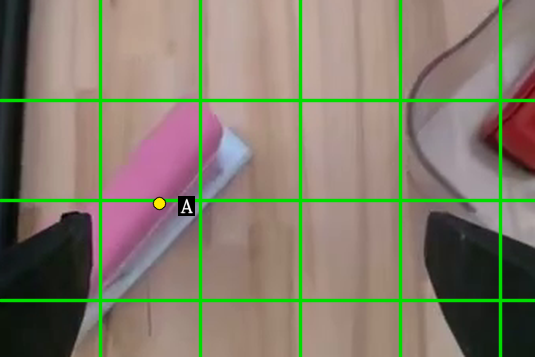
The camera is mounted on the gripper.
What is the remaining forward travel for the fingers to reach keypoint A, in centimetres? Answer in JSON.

{"value_cm": 12.8}

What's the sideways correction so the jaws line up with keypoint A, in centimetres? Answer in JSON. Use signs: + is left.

{"left_cm": 3.9}

